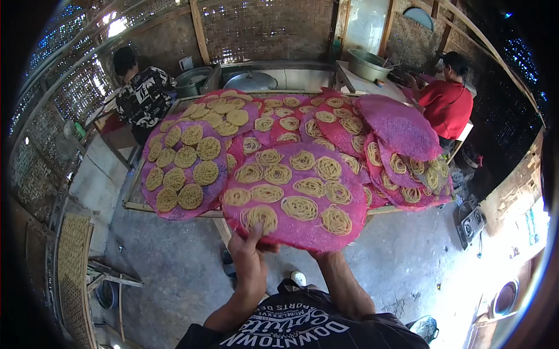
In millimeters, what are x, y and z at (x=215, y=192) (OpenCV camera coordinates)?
(-176, 56, 458)

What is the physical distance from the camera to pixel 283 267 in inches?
47.72

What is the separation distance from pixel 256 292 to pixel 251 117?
540 mm

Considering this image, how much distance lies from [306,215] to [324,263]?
119mm

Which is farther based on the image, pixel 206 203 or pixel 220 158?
pixel 220 158

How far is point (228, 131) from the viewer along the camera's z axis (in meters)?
0.545

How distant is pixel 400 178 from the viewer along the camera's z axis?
471 millimetres

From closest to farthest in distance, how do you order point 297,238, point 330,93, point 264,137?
1. point 297,238
2. point 264,137
3. point 330,93

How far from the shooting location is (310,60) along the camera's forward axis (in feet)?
4.598

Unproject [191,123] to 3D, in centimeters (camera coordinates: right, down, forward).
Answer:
(-30.3, -16.4, 53.7)

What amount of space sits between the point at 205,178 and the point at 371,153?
19.57 inches

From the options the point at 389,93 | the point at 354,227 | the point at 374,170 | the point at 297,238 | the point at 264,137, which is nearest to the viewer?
the point at 297,238

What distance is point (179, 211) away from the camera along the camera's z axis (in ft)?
1.378

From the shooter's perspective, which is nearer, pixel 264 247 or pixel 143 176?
pixel 264 247

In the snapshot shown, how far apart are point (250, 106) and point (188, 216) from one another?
45.2 cm

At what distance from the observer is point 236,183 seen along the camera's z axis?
0.451 meters

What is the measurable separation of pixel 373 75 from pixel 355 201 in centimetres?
112.7

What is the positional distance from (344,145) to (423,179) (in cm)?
30.2

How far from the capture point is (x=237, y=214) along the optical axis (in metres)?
0.347

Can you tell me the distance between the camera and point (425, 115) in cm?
109.2

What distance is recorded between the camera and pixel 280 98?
2.358 ft

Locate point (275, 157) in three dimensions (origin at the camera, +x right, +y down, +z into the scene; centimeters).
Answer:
(-1.6, -4.0, 51.1)
